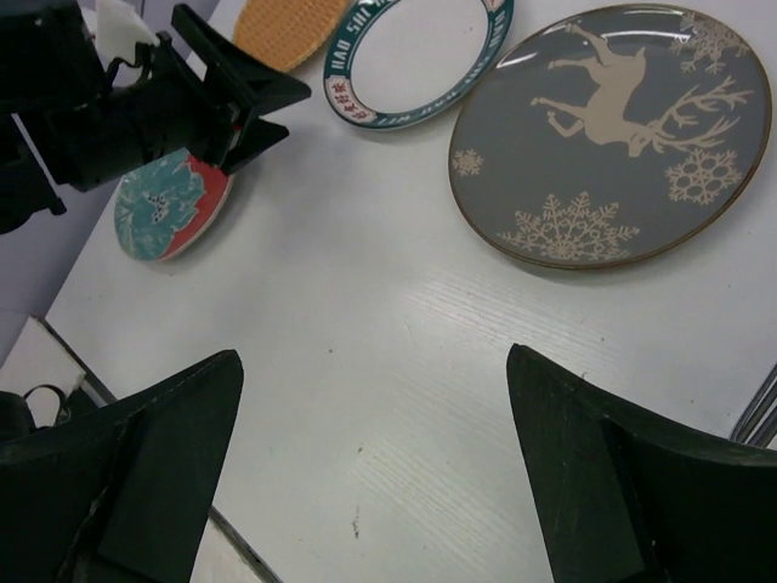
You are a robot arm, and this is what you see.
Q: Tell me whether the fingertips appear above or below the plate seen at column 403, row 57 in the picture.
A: below
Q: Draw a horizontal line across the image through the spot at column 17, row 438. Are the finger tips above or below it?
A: above
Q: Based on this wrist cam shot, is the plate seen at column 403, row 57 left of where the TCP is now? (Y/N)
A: N
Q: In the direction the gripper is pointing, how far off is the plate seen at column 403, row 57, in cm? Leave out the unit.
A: 40.5
